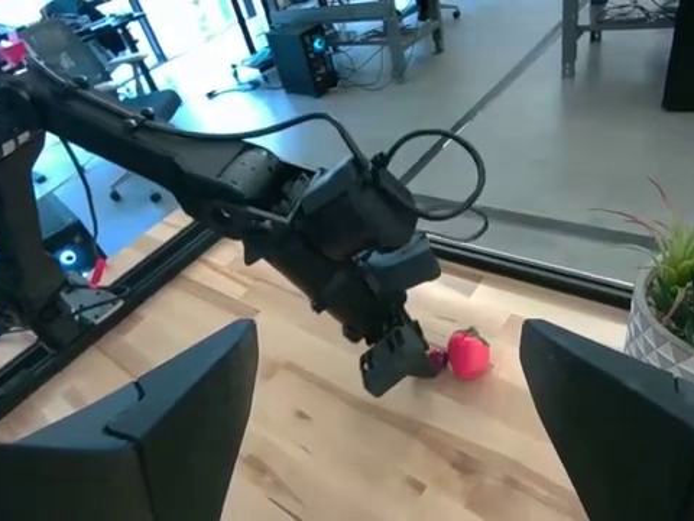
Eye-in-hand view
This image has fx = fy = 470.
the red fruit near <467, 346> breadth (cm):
4.2
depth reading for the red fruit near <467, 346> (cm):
48.1
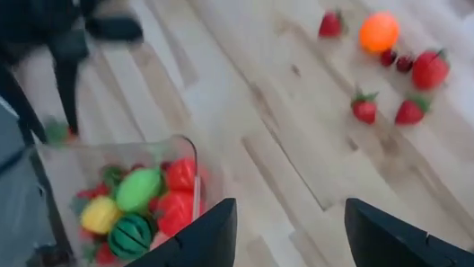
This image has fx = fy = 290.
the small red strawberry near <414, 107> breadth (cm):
3.8
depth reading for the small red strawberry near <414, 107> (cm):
37.2
